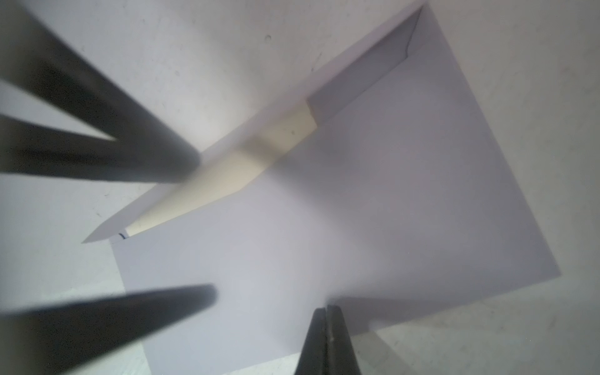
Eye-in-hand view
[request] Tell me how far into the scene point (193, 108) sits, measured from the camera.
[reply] 11.7 centimetres
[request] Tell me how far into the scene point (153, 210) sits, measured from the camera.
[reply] 12.5 centimetres
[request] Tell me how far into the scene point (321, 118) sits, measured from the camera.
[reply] 9.6 centimetres
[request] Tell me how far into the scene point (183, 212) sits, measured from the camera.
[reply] 11.9 centimetres
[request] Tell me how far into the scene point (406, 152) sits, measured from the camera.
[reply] 8.7 centimetres
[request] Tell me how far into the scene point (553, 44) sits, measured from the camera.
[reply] 7.1 centimetres
